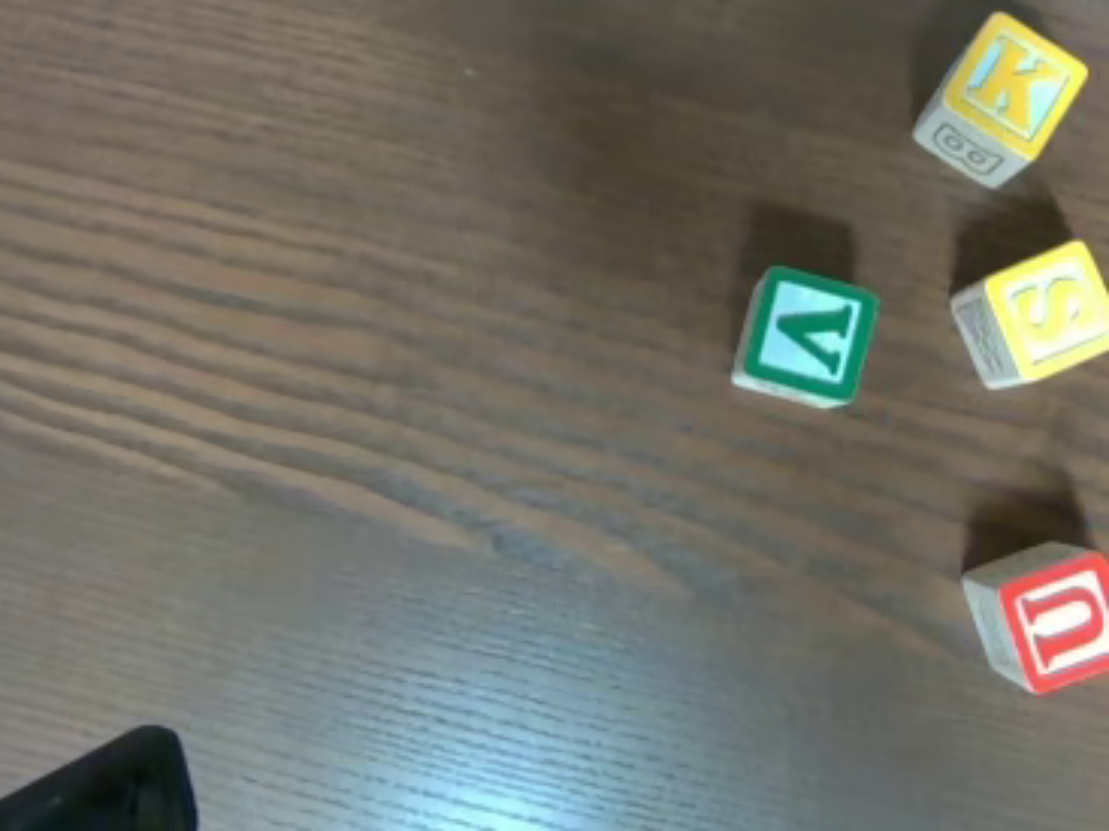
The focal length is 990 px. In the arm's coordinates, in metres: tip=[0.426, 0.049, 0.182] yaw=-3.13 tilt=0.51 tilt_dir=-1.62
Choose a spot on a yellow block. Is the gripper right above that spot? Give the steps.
Yellow block: at (1016, 80)
Spot straight below the gripper: (629, 588)
Offset right in the picture ≈ 0.101 m
Offset up in the picture ≈ 0.139 m
Picture right, in the arm's axes = (cos(yaw), sin(yaw)) = (cos(-3.13), sin(-3.13)) = (-1.000, -0.012)
Picture up, in the arm's axes = (-sin(yaw), cos(yaw)) = (0.012, -1.000)
Move = offset right × picture right + offset up × picture up = 0.101 × (-1.000, -0.012) + 0.139 × (0.012, -1.000) = (-0.099, -0.140) m
New position = tip + move = (0.426, 0.049) + (-0.099, -0.140) = (0.327, -0.091) m
Distance to move = √((-0.099)² + (-0.140)²) = 0.171 m
Lined up (within 0.02 m)? 0.171 ≥ 0.02, so no
